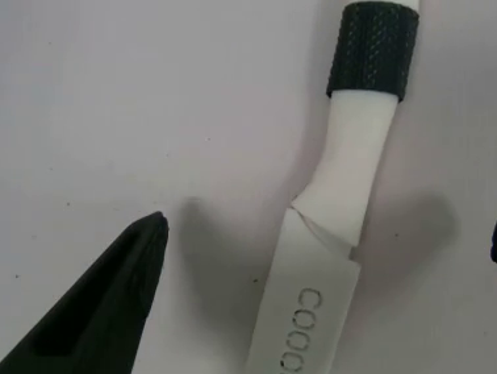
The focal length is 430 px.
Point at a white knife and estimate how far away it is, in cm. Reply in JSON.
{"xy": [329, 296], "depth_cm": 12.8}
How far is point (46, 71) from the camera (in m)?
0.12
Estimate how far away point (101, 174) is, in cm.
12.6
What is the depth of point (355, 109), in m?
0.12
